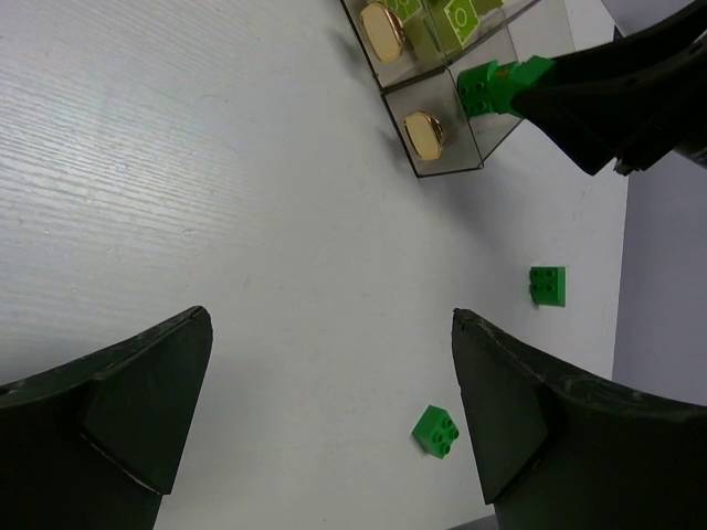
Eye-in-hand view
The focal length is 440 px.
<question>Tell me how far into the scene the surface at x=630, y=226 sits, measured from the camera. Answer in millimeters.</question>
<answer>734</answer>
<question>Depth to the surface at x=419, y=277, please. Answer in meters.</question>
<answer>0.386</answer>
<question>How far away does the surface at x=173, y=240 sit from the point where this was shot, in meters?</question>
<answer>0.251</answer>
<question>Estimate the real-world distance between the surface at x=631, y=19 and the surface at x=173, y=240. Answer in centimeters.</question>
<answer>75.8</answer>
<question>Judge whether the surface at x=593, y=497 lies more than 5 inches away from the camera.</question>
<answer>Nope.</answer>
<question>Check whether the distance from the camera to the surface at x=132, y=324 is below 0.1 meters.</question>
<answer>Nope.</answer>
